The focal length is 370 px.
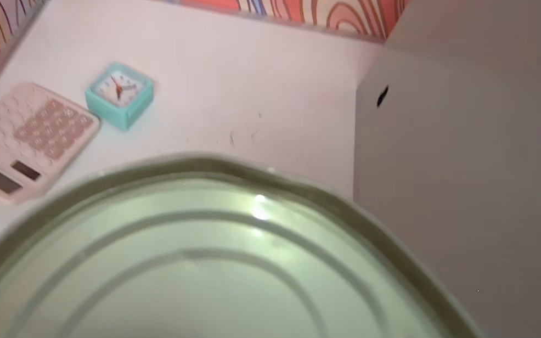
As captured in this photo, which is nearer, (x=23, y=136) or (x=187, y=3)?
(x=23, y=136)

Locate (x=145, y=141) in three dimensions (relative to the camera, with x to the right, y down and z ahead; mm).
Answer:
(-145, -30, 408)

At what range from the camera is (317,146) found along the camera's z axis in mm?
461

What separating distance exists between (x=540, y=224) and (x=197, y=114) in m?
0.328

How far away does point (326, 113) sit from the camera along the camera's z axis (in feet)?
1.611

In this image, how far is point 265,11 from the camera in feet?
1.929

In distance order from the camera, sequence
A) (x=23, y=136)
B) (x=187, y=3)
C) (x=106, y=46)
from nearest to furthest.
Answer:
(x=23, y=136) → (x=106, y=46) → (x=187, y=3)

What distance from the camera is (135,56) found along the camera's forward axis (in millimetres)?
469

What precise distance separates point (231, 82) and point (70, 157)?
0.735ft

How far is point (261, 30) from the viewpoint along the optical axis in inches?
21.53

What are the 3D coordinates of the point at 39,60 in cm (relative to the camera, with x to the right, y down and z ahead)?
(-30.3, -13.6, 42.9)

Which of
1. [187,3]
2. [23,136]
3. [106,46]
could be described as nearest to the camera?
[23,136]

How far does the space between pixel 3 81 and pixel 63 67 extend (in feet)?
0.257

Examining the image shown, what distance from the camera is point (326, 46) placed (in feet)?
1.820

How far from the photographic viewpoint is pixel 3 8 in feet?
1.528

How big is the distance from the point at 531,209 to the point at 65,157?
14.22 inches

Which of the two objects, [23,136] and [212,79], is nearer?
[23,136]

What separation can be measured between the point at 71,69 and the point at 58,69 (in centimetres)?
1.7

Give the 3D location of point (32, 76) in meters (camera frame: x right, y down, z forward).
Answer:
(-0.305, -0.113, 0.415)

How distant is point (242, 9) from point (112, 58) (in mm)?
227

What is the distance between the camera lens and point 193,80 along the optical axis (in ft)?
1.543

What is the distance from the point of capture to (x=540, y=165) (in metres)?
0.213
